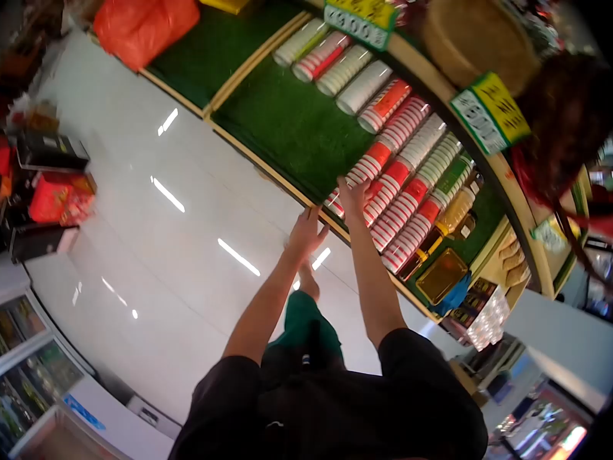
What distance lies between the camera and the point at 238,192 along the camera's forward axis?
1948 mm

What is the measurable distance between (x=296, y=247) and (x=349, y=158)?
38.8 cm

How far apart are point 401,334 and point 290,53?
800mm

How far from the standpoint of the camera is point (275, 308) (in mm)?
438

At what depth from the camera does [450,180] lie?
69.0cm

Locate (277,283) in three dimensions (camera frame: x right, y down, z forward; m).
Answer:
(-0.060, 0.111, 0.484)

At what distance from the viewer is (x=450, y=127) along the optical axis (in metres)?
0.39

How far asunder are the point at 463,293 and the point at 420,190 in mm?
476

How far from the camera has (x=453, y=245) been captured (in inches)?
31.98

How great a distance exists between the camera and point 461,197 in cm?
70.5

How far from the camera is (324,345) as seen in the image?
0.61 m

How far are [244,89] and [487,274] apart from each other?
1401 millimetres

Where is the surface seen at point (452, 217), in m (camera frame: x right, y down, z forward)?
(0.517, -0.043, 0.718)

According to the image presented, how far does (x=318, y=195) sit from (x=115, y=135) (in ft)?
7.61

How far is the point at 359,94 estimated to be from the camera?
0.64 m

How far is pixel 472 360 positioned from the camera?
1742 mm

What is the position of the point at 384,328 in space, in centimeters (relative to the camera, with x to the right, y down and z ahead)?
(15.1, 18.7, 40.7)
